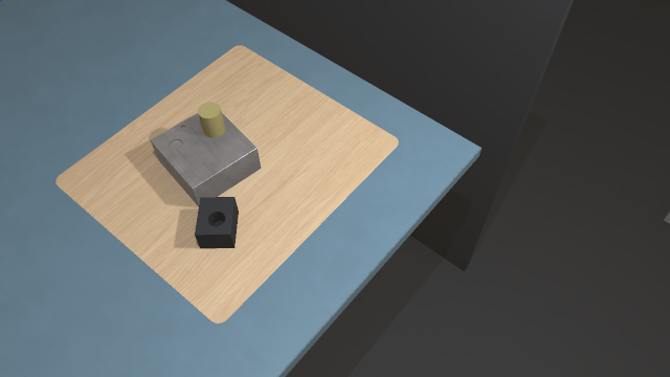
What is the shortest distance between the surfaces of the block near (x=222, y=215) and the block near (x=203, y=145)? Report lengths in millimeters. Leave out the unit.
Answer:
13
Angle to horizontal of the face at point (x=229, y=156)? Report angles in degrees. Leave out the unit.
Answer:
1
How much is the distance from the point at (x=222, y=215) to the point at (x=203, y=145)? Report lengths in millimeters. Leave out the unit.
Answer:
137
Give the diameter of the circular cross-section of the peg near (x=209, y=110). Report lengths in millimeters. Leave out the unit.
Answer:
38
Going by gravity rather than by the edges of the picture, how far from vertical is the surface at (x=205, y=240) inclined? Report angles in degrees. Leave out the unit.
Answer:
1
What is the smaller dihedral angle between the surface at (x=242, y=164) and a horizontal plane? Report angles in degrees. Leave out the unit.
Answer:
89
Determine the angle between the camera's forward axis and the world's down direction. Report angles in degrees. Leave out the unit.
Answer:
35
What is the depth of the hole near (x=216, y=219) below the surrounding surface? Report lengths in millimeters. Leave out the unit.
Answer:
28
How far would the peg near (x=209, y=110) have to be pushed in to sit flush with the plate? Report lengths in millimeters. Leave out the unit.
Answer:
49
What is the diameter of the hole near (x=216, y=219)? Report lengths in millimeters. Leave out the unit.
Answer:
28
